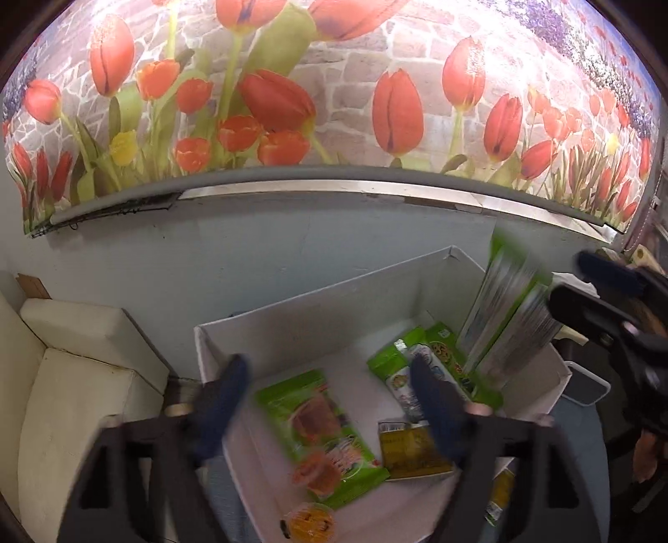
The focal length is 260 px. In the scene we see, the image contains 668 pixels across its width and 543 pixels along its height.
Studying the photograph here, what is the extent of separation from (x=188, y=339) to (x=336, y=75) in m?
0.63

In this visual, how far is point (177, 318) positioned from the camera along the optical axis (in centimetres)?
51.2

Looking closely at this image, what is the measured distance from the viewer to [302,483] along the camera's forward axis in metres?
0.19

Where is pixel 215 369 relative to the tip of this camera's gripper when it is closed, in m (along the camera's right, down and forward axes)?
(-0.095, 0.033, 0.062)

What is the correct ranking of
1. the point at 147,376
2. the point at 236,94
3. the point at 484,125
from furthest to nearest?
the point at 147,376
the point at 484,125
the point at 236,94

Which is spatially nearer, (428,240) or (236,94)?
(236,94)

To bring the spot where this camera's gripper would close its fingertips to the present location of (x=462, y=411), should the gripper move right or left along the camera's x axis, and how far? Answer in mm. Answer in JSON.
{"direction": "right", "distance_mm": 42}

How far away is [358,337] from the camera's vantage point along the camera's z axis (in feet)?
0.98

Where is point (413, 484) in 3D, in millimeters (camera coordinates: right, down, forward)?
(84, 196, 192)

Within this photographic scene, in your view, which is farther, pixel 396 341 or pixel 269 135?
pixel 396 341

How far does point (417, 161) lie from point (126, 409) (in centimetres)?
79.3

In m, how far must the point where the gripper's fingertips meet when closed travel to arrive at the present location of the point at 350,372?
0.16

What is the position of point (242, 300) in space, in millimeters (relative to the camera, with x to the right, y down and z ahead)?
(-165, 22, 471)

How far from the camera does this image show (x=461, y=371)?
10.68 inches

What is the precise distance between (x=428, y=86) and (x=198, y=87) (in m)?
0.24

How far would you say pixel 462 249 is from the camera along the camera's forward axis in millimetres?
399

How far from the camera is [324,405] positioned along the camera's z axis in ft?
0.79

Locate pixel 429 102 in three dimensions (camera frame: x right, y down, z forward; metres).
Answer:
(0.109, -0.202, 0.209)

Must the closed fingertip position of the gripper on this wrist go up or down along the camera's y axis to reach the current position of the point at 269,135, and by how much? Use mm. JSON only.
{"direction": "up", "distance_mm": 195}

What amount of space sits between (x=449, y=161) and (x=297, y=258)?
10.59 inches

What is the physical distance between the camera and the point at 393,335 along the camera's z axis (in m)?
0.32

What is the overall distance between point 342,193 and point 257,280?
21.1 cm

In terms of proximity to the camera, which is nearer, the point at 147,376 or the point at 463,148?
the point at 463,148

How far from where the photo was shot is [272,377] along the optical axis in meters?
0.27

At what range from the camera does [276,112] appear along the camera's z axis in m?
0.21

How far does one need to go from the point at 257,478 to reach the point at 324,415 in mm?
96

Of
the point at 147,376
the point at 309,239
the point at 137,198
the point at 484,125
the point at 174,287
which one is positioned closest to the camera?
the point at 484,125
